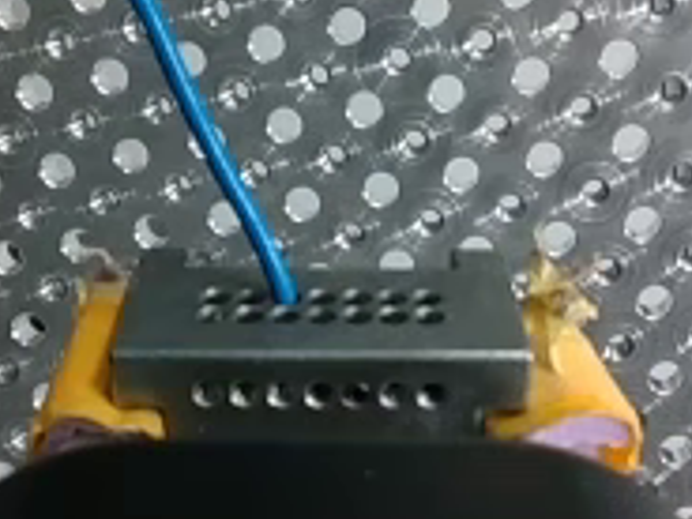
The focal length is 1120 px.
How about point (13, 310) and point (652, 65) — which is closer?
point (652, 65)

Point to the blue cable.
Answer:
(163, 58)

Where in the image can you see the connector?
[314,325]

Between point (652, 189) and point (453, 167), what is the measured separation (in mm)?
48

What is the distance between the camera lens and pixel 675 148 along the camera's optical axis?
0.27m

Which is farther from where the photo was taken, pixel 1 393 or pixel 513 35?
pixel 1 393

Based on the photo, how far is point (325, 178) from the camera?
280 millimetres

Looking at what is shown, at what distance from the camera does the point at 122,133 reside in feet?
0.92

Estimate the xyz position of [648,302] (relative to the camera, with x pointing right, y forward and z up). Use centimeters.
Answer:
(7.5, 28.0, -1.1)

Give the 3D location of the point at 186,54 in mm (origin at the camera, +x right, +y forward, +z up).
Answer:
(-39, 274, 50)

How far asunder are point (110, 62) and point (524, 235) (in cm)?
11.1

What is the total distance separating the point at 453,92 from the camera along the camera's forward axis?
271 millimetres

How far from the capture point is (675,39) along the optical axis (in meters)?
0.26

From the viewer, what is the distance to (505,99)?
0.884ft

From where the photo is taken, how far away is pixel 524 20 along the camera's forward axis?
0.26 meters

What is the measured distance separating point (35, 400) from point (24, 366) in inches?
0.41

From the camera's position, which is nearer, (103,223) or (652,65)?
(652,65)

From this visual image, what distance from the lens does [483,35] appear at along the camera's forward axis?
266mm

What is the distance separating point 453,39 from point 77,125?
0.10 m
